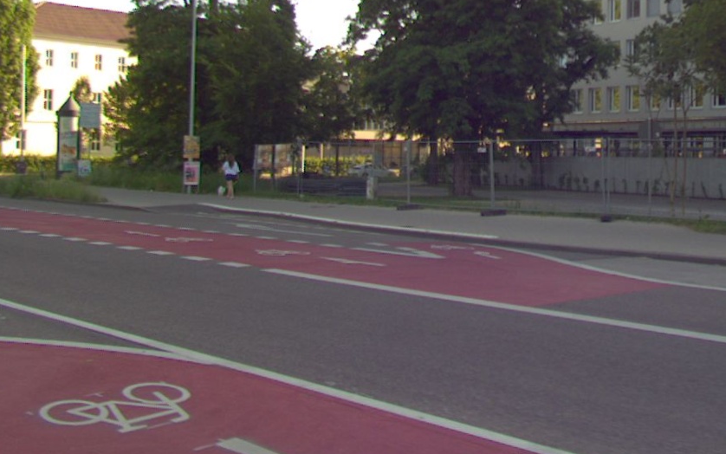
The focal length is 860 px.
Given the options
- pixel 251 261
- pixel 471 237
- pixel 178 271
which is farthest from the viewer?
pixel 471 237

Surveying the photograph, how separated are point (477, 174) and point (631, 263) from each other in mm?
24049

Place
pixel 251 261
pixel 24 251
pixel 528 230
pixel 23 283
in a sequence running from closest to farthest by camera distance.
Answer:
pixel 23 283
pixel 251 261
pixel 24 251
pixel 528 230

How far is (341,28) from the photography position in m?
59.0

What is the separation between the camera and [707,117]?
5298 cm

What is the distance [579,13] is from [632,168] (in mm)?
9428

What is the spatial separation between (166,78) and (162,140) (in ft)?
16.2

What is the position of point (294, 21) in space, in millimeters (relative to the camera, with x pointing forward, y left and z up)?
(52041, 3968, 11930)

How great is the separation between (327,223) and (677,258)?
37.2 ft

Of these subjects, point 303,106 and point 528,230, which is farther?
point 303,106

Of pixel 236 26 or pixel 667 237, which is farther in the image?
pixel 236 26

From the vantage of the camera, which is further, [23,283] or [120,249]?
[120,249]

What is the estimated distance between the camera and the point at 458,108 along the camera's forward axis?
34.2 m

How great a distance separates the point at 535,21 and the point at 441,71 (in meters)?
4.57

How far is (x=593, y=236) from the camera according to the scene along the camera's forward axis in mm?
17652

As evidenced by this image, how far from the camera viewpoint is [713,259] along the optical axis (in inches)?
537

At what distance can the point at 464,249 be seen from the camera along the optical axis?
1685cm

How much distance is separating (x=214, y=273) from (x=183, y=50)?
104 ft

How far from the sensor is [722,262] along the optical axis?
44.1 feet

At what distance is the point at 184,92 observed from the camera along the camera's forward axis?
44228mm

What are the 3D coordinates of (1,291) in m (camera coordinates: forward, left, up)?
(9.99, 3.73, -0.62)

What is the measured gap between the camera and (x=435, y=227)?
21.1 m

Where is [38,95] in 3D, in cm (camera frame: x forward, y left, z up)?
(8038, 2778, 1134)
